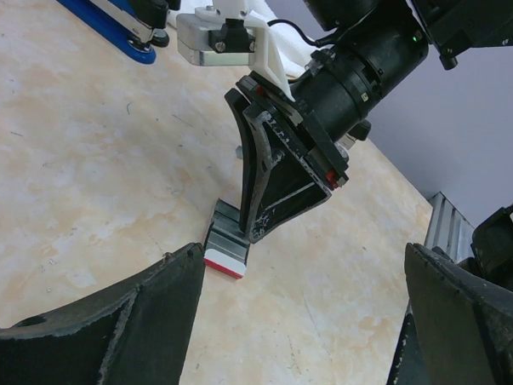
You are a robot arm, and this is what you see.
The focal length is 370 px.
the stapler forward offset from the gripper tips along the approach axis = 31 centimetres
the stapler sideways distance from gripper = Left 18 centimetres
